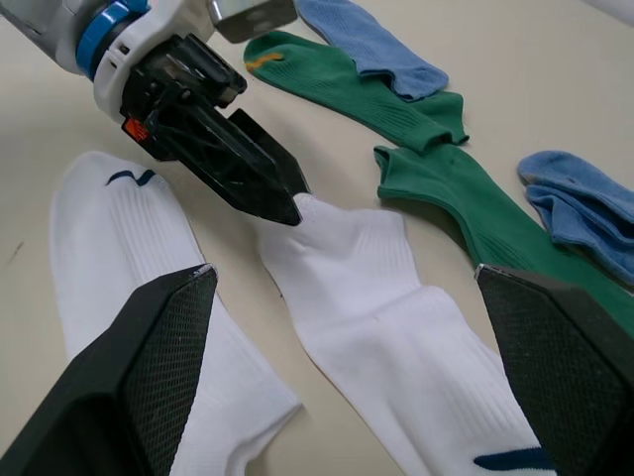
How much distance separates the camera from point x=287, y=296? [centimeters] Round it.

About 22cm

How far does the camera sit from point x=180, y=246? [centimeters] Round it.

About 23cm

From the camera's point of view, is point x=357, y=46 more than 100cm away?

No

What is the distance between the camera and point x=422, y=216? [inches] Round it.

About 11in

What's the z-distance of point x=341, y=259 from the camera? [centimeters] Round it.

About 24cm

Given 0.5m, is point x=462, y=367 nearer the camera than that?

Yes

